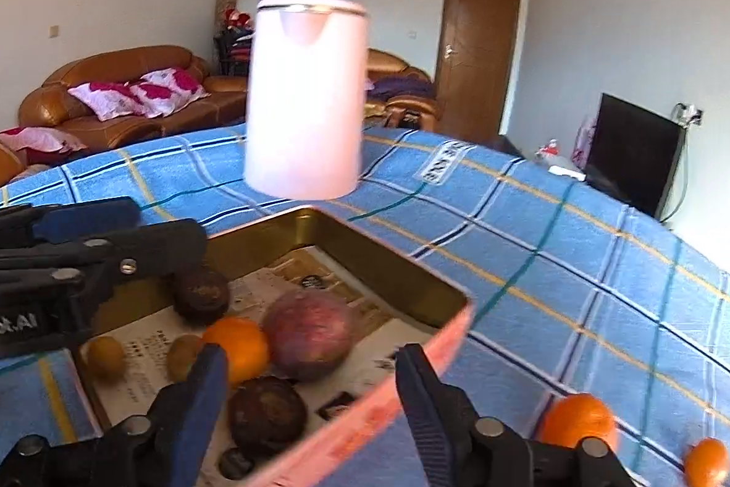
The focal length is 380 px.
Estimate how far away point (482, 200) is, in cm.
39.2
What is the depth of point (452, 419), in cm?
7.7
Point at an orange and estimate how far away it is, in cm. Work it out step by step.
Location: (241, 339)
Opposite edges: (221, 318), (258, 376)
Size in pixels = sqrt((258 - 221)**2 + (376 - 318)**2) = 69 px
True size ~ 3.4 cm
Depth = focal length * true size / size in pixels = 380 * 3.4 / 69 = 18.7 cm
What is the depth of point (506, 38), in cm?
334.1
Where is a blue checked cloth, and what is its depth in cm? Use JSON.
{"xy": [591, 297], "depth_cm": 27.9}
